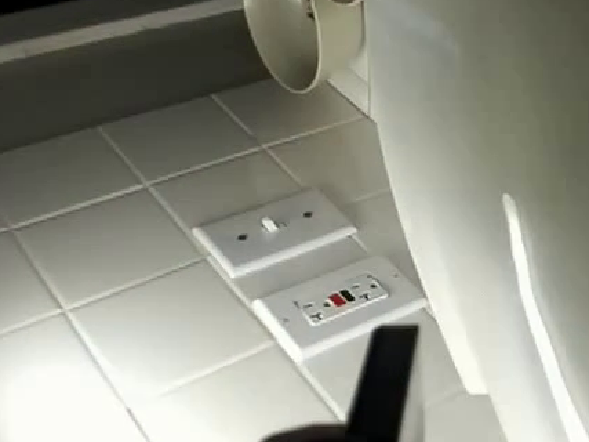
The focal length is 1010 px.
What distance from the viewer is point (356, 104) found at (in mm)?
1006

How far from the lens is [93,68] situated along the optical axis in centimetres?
106.5

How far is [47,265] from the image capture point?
83.5cm

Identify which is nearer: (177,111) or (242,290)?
(242,290)

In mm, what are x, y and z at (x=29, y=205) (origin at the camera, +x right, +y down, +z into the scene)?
(-211, -13, 894)

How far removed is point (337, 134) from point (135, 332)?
11.68 inches

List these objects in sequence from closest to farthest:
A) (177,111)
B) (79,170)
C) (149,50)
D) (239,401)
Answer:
1. (239,401)
2. (79,170)
3. (177,111)
4. (149,50)

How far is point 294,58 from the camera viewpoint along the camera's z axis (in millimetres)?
980

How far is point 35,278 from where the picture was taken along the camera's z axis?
82.4 cm

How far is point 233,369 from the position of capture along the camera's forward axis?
0.74 meters

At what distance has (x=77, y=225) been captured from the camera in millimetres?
871

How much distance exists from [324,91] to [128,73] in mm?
192

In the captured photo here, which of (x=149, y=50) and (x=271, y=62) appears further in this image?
(x=149, y=50)

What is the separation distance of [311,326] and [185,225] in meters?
0.16

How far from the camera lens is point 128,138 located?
0.97m

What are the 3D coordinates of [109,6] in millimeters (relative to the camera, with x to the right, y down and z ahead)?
(-193, -232, 1164)

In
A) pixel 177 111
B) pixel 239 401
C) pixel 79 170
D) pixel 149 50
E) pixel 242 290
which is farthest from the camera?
pixel 149 50

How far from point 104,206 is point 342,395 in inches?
11.25

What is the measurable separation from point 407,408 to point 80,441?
59.9cm

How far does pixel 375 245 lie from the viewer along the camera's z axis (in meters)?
0.84

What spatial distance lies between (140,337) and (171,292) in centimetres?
5.0

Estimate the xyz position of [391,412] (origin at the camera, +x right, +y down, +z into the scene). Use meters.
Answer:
(0.012, 0.024, 0.128)
